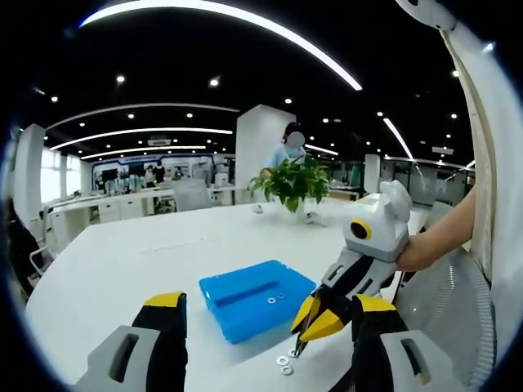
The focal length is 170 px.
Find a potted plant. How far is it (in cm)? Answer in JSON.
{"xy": [293, 184], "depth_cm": 74.9}
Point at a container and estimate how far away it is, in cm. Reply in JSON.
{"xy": [254, 298], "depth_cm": 29.7}
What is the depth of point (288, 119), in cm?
344.9
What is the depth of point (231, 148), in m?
5.044
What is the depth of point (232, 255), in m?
0.486
